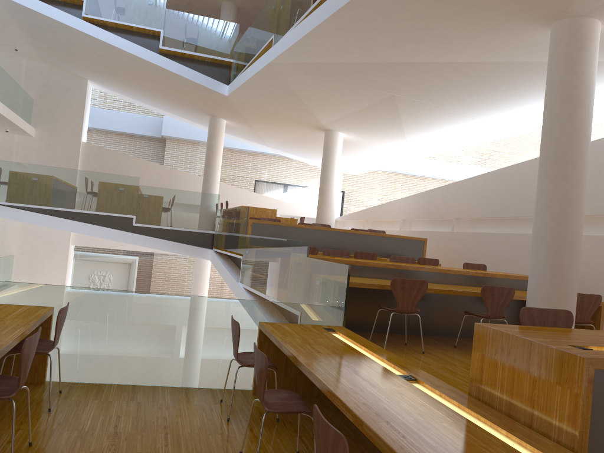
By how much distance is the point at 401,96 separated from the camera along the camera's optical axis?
829cm

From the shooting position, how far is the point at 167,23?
414 inches

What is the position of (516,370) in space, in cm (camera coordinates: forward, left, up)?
(246, -101, -68)

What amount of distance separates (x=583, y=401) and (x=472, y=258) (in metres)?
7.30

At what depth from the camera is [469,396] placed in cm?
274

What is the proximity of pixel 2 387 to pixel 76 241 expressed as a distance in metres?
12.2

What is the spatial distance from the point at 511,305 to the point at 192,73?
7.61m

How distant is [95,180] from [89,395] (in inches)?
275

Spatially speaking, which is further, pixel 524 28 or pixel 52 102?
pixel 52 102

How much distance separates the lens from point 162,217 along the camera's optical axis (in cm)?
1048

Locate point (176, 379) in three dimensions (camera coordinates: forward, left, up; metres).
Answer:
(4.37, 1.05, -1.28)

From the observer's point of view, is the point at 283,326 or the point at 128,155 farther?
the point at 128,155

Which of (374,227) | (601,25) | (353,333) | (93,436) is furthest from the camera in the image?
(374,227)

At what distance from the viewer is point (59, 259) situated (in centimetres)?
1397

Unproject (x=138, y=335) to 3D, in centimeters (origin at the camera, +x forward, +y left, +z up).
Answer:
(431, 135, -90)

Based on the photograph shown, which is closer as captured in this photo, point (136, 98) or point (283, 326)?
point (283, 326)

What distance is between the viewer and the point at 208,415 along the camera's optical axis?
3782 mm

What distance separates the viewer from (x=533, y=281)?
491 centimetres

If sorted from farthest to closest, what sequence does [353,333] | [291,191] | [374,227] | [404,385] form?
1. [291,191]
2. [374,227]
3. [353,333]
4. [404,385]

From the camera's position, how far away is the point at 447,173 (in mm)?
10466

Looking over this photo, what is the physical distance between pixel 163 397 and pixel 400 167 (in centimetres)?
958

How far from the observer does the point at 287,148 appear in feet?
49.8

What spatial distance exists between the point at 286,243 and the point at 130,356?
2553 mm
